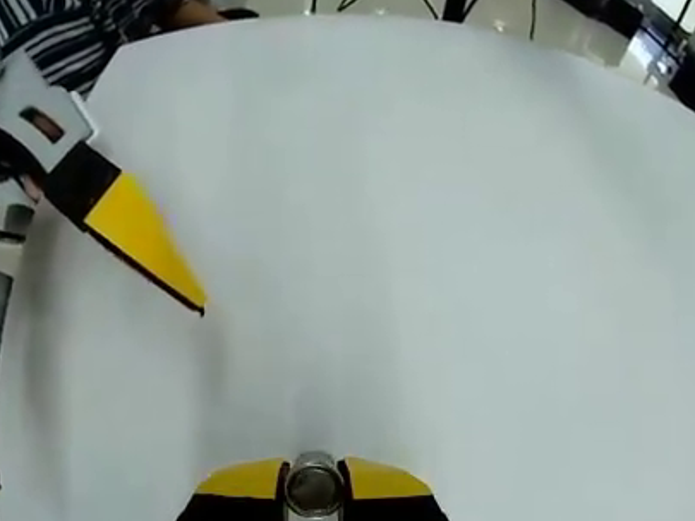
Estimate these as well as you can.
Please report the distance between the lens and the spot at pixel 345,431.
Somewhere near 137 millimetres.

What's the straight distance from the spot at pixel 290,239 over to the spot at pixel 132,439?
Looks like 122 millimetres.

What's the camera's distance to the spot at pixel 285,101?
Somewhere near 232 millimetres.

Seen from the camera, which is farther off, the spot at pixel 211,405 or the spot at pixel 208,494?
That would be the spot at pixel 211,405.

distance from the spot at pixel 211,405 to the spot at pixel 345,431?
Estimated: 58 millimetres.

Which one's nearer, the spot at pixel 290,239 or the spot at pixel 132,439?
It's the spot at pixel 132,439.

